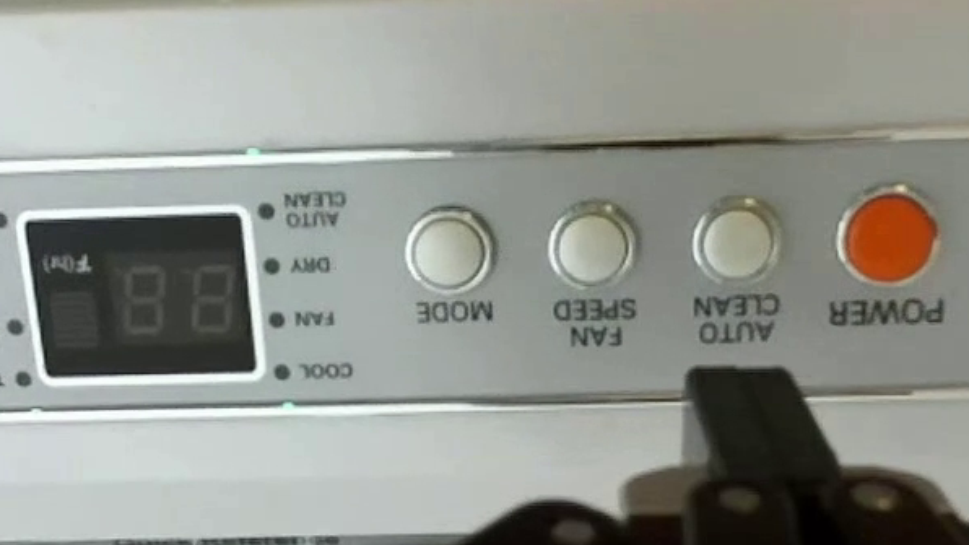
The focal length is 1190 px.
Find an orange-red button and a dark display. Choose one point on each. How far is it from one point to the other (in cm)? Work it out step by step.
Orange-red button: pixel (890, 226), depth ~ 21.1 cm
Dark display: pixel (139, 275), depth ~ 21.8 cm
Difference in the image plane ~ 13.6 cm
Depth difference = 21.8 - 21.1 = 0.7 cm
Distance = sqrt(difference in the image plane**2 + depth difference**2) = sqrt(13.6**2 + 0.7**2) = 13.6 cm
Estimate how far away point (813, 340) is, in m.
0.217
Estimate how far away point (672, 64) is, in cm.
20.7
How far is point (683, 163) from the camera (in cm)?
21.0
